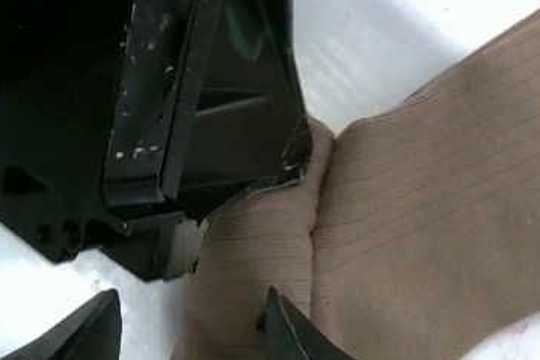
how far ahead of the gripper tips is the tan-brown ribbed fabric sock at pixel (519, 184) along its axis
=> 47 mm forward.
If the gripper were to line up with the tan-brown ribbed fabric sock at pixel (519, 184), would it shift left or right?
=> That's right.
